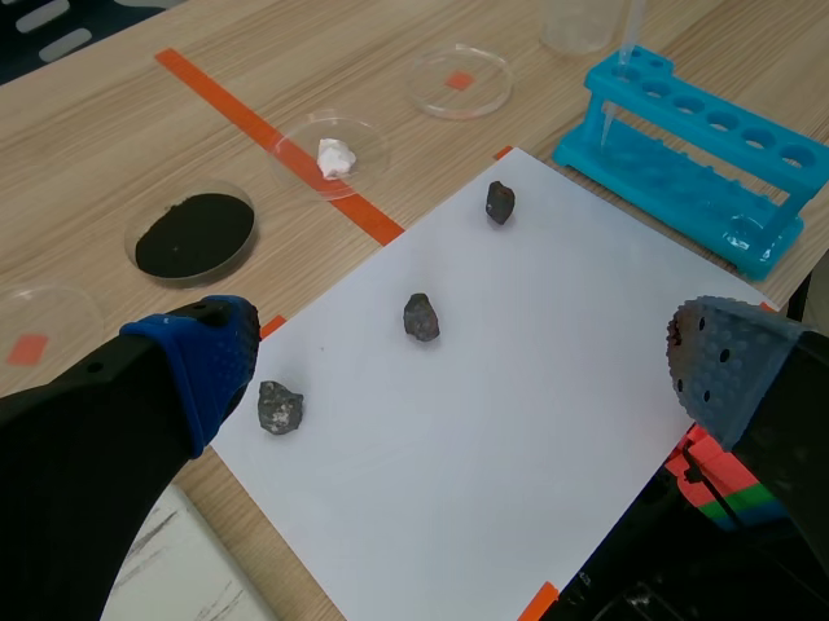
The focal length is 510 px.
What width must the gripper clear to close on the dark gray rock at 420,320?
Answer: About 2.0 cm.
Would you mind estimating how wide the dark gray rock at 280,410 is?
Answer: About 2.3 cm.
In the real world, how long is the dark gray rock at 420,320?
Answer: About 2.8 cm.
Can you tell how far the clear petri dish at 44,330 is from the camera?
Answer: About 31.5 cm.
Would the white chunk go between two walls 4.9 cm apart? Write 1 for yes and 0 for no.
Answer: 1
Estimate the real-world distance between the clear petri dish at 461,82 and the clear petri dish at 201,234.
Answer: About 25.0 cm.
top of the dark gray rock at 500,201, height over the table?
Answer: About 2.1 cm.
